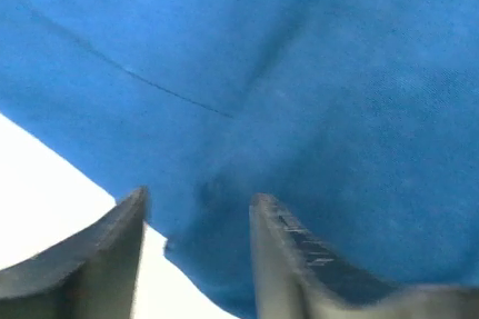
How far must I push the gripper forward so the fingertips line up with the blue cloth located at (x=348, y=50)? 0.072m
Is the robot's tool lined up with the blue cloth located at (x=348, y=50), allowing 0.03m of error? no
